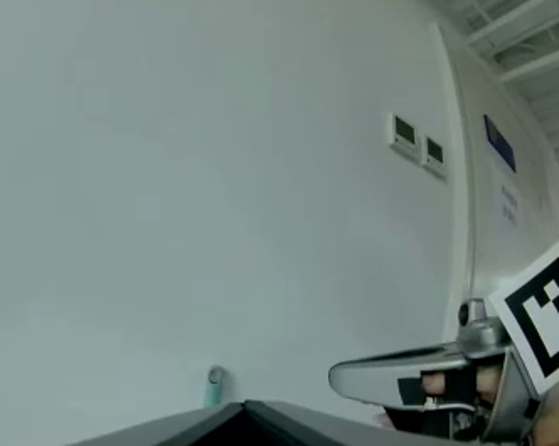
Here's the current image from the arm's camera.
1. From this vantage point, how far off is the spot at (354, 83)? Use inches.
About 21.1 inches.
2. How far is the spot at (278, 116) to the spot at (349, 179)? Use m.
About 0.167 meters apart.
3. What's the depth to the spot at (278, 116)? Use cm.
Roughly 43.3 centimeters from the viewpoint.
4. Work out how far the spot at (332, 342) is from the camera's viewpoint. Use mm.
The camera is 398 millimeters from the spot at (332, 342).
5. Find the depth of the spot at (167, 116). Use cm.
It's 35.3 centimeters away.
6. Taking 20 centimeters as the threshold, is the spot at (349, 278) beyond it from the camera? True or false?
true
